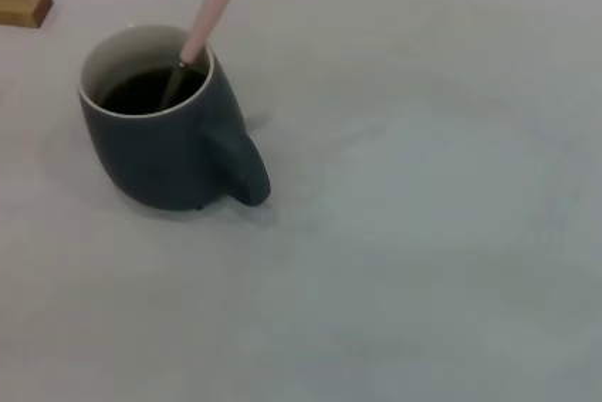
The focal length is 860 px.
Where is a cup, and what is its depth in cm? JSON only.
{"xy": [162, 152], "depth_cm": 52.1}
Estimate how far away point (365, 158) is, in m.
0.612
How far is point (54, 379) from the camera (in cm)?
51.9
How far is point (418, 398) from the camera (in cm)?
51.7
